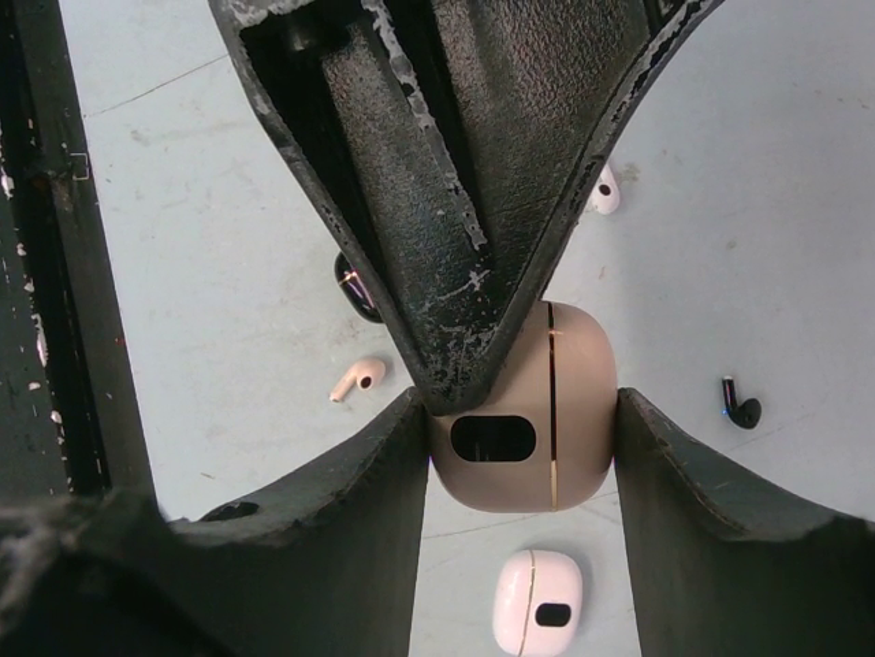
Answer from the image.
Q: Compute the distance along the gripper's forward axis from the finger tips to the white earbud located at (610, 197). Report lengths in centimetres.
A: about 16.8 cm
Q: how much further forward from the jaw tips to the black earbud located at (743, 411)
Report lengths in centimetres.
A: about 9.2 cm
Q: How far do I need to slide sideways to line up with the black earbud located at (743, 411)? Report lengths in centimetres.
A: right: 12.3 cm
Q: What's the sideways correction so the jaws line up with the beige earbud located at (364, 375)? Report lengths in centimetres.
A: left: 7.7 cm
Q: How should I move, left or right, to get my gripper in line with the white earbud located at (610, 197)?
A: right
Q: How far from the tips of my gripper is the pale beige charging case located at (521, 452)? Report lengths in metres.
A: about 0.020 m
